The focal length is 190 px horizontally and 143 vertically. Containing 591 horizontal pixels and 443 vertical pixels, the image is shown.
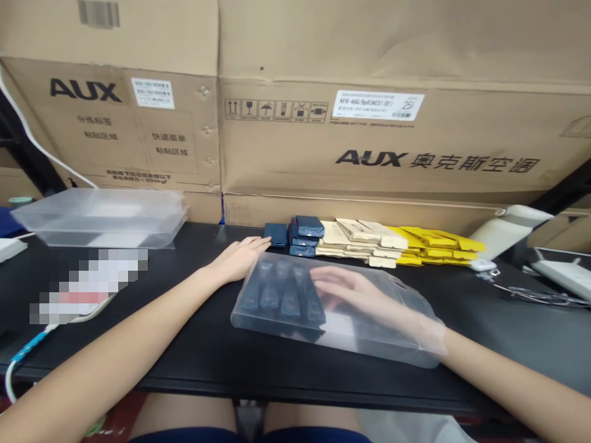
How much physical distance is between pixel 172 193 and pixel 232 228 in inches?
7.72

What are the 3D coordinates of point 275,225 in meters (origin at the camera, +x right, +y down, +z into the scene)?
(-0.054, 0.014, 0.489)

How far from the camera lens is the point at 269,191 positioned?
1.484 feet

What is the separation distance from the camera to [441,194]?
50.0 cm

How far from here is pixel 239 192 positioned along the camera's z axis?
0.449m

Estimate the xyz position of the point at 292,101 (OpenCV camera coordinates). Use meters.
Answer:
(-0.008, -0.274, 0.339)

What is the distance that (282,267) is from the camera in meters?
0.320

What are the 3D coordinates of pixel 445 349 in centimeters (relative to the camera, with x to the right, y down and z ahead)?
(16.3, 18.9, 24.7)

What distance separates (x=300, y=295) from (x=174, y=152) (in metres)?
0.423

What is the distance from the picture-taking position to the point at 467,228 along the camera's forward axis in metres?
0.584

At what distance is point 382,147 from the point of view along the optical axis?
40.5cm

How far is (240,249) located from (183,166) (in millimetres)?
272

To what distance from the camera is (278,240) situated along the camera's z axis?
434mm

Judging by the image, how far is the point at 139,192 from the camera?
1.262 feet

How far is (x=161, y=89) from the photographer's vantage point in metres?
0.296

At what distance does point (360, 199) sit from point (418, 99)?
24.3 cm
